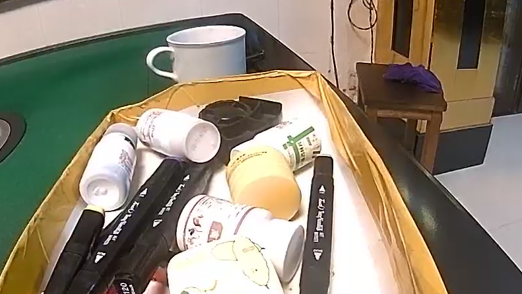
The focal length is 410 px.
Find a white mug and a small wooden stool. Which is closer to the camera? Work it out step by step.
White mug: pixel (206, 53), depth ≈ 38.4 cm
Small wooden stool: pixel (400, 96), depth ≈ 111.3 cm
Depths: 38.4 < 111.3
Closer to the camera: white mug
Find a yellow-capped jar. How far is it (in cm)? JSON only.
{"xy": [262, 179], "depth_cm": 21.6}
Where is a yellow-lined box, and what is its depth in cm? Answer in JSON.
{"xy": [407, 215], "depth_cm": 15.5}
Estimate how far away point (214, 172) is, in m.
0.282
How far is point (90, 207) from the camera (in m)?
0.258
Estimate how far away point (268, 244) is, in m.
0.180
